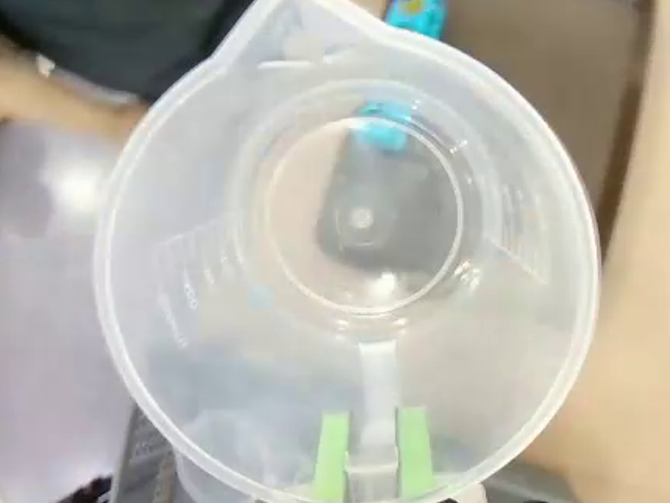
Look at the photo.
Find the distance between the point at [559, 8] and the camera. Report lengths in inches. 21.9 inches, roughly.
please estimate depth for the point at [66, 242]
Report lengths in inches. 72.4 inches.
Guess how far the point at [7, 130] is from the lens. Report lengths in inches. 77.8 inches.
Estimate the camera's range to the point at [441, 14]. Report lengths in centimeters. 57.0 centimeters, roughly.
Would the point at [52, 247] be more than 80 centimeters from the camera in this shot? yes
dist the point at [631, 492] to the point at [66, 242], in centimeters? The distance is about 185.7 centimeters.
